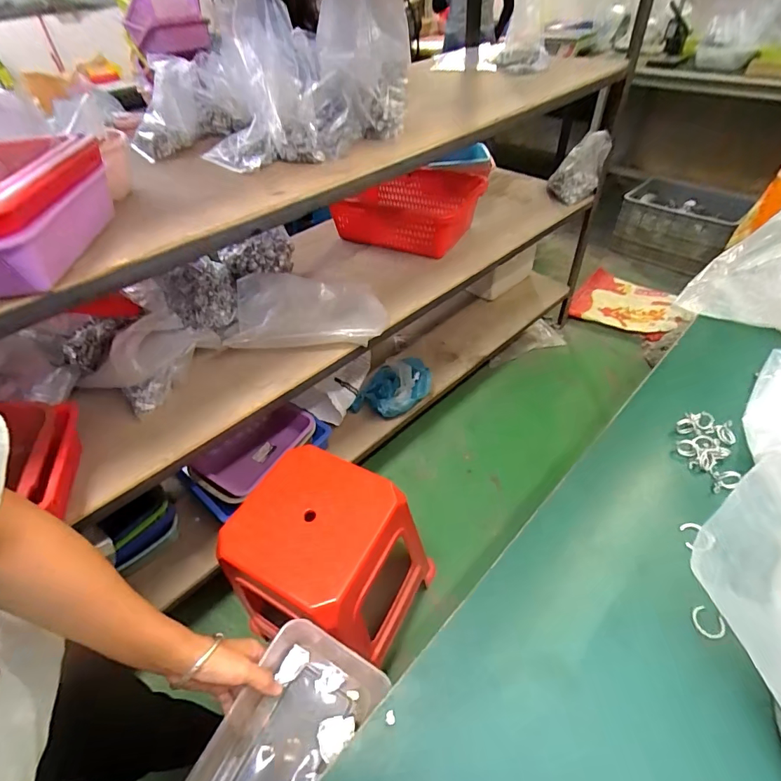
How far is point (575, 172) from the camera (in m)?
1.34
